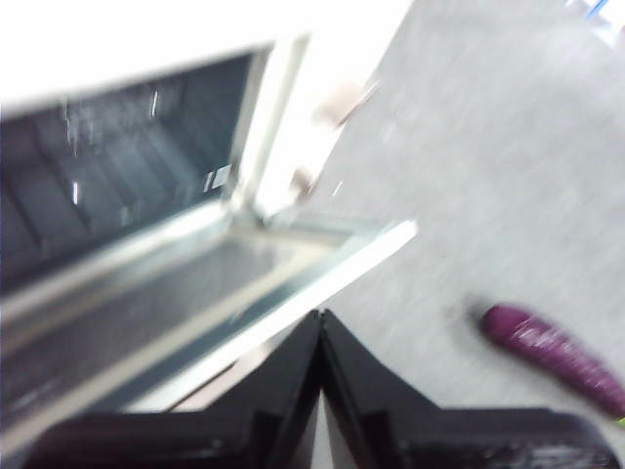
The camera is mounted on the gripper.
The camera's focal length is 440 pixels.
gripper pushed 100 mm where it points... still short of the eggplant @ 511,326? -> yes
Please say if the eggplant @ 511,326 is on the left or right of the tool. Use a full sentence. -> With the gripper as reference, the eggplant @ 511,326 sits to the right.
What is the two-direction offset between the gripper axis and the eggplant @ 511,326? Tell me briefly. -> Go 157 mm to the right and 129 mm down.
